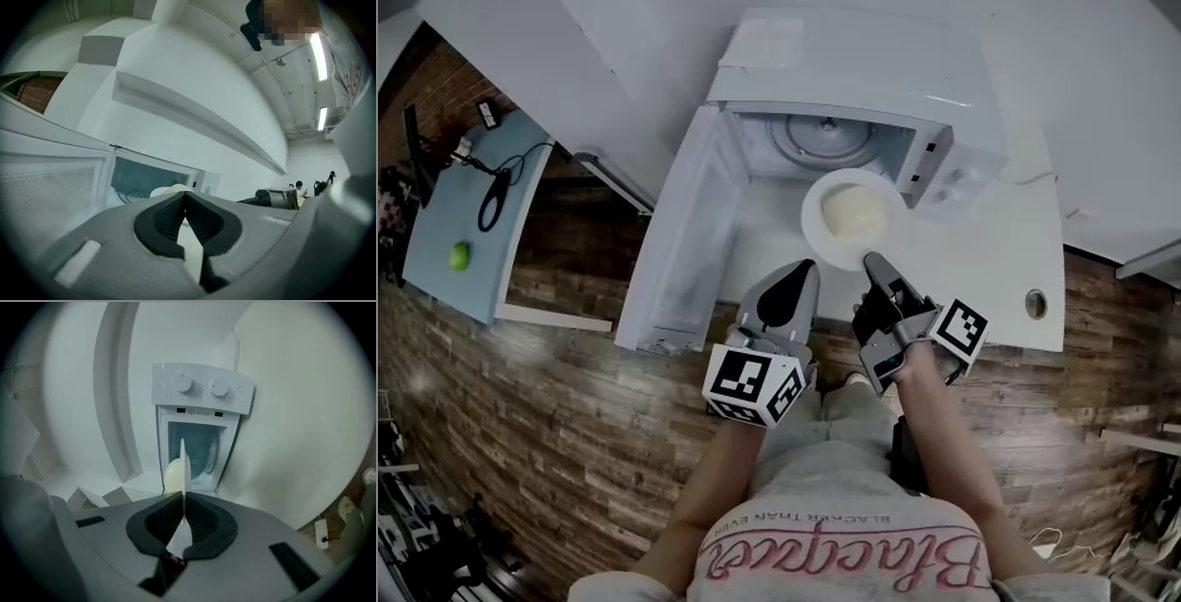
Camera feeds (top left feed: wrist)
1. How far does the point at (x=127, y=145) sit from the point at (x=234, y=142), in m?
about 1.112 meters
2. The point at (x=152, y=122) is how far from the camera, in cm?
about 62.9 centimeters
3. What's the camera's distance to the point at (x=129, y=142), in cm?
about 55.2 centimeters
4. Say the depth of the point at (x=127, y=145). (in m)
about 0.541 meters
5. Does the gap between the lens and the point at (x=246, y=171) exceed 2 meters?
no
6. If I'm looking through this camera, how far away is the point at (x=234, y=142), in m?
about 1.017 meters
